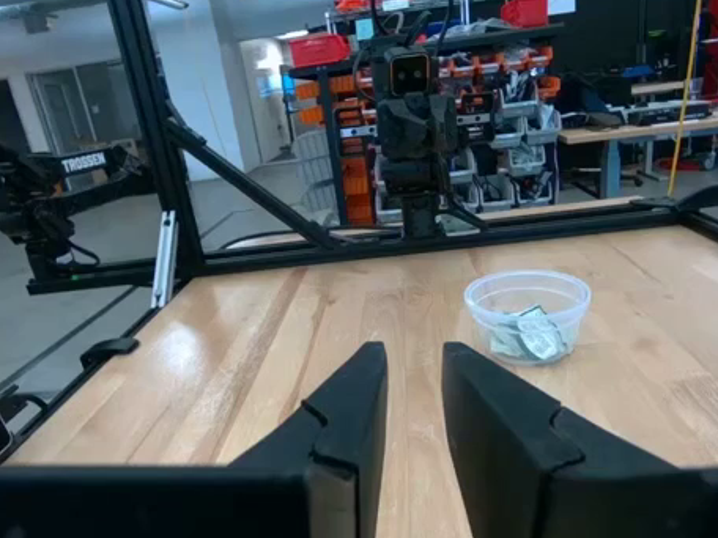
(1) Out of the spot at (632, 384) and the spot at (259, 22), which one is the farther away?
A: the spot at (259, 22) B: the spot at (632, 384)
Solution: A: the spot at (259, 22)
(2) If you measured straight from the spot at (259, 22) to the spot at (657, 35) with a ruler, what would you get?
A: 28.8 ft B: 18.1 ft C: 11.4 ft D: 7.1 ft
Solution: C: 11.4 ft
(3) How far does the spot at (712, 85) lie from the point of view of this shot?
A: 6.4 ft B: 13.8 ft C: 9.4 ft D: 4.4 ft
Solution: C: 9.4 ft
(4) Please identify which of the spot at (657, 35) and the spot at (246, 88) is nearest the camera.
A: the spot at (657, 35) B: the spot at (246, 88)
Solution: A: the spot at (657, 35)
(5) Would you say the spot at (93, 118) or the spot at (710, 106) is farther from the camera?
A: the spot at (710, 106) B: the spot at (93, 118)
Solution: B: the spot at (93, 118)
